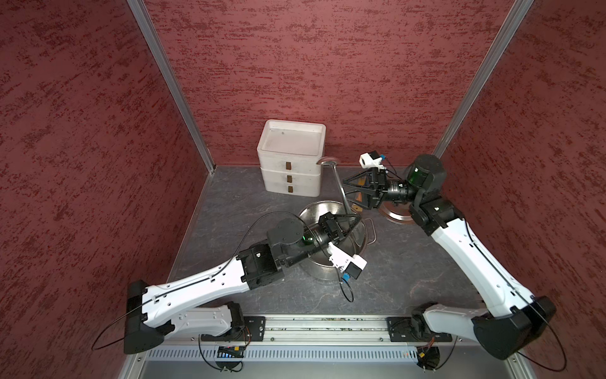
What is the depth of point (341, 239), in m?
0.505
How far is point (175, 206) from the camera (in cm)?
95.0
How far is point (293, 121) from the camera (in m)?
1.040
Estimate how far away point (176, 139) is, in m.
0.954
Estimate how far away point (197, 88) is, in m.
0.939
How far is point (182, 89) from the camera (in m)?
0.940
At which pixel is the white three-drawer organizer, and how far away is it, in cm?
(289, 153), 94.3 cm
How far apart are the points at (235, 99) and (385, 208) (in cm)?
82.6
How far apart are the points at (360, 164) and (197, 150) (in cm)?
87.5
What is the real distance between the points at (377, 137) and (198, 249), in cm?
95.0
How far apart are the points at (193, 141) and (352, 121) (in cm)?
76.4
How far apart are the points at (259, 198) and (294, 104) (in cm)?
46.2
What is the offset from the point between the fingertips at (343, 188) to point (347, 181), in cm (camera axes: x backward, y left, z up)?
3.2, -0.7, 1.8
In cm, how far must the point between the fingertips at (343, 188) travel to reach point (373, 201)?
8.0
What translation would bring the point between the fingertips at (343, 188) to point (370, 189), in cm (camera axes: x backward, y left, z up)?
6.0, -5.3, -0.2
